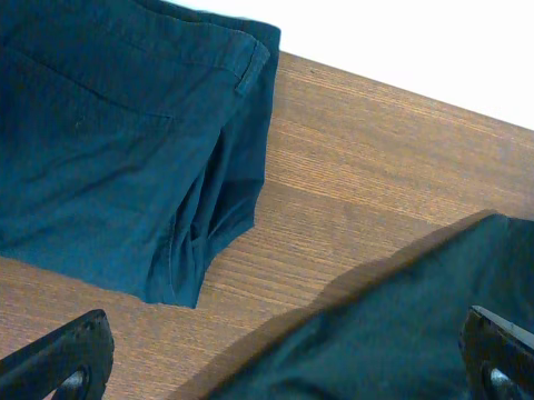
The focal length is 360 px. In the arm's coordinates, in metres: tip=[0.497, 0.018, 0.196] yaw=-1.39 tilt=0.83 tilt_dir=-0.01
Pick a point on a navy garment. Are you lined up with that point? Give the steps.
Navy garment: pixel (104, 95)
Going straight down, the gripper lands at: (234, 332)
Offset right in the image ≈ -0.115 m
Offset up in the image ≈ 0.175 m
Image right, in the arm's axes = (cos(yaw), sin(yaw)) = (cos(-1.39), sin(-1.39)) = (0.180, -0.984)
Image up, in the arm's axes = (-sin(yaw), cos(yaw)) = (0.984, 0.180)
Move = offset right × image right + offset up × image up = -0.115 × (0.180, -0.984) + 0.175 × (0.984, 0.180) = (0.151, 0.145) m
New position = tip + move = (0.497, 0.018) + (0.151, 0.145) = (0.648, 0.163) m
Distance to move = √(0.151² + 0.145²) = 0.209 m
Lined up (within 0.02 m)? 0.209 ≥ 0.02, so no
